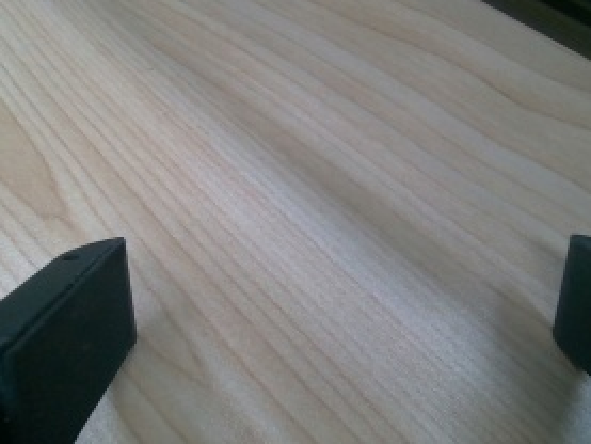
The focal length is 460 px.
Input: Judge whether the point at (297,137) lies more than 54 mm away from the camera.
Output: yes
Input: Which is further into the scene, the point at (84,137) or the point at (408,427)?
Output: the point at (84,137)
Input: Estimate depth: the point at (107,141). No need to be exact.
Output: 122 mm
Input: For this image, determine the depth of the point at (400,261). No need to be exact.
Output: 105 mm
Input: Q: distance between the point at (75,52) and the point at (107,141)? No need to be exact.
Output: 37 mm
